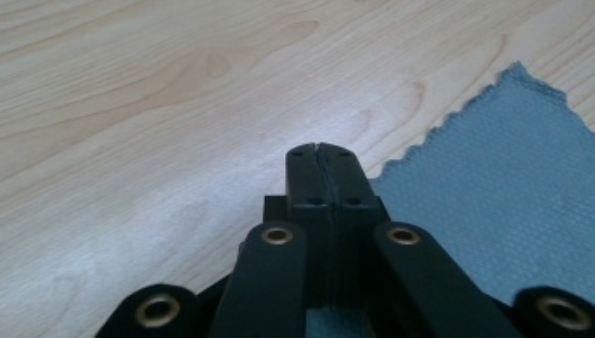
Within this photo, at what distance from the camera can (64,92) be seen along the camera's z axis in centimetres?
15.8

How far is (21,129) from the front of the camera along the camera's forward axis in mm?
149

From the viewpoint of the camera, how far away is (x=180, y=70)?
17.1 cm

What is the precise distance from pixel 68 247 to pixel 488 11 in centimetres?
23.8

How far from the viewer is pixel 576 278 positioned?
15.2cm

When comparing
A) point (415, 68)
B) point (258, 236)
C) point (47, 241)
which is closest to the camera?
point (258, 236)

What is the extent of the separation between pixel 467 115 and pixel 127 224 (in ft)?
0.514

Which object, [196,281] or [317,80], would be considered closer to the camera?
[196,281]

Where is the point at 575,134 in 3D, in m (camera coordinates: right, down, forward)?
(0.131, -0.017, 0.182)

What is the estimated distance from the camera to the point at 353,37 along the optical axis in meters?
0.192

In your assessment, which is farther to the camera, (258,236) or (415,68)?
(415,68)

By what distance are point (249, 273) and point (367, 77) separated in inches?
5.50

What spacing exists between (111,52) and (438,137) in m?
0.156

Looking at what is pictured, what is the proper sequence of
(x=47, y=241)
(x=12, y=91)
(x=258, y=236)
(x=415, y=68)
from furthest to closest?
(x=415, y=68) → (x=12, y=91) → (x=47, y=241) → (x=258, y=236)

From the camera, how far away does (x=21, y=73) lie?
0.159m

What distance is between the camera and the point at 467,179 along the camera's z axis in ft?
0.541

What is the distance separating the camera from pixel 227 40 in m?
0.181

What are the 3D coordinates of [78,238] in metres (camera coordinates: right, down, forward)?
(-0.080, 0.025, 0.134)

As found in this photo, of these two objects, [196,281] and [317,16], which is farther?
[317,16]

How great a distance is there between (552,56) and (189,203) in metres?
0.202

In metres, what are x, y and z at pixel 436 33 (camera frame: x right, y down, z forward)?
(0.074, -0.072, 0.201)

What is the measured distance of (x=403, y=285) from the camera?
0.063m

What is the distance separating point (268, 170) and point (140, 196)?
0.051 metres
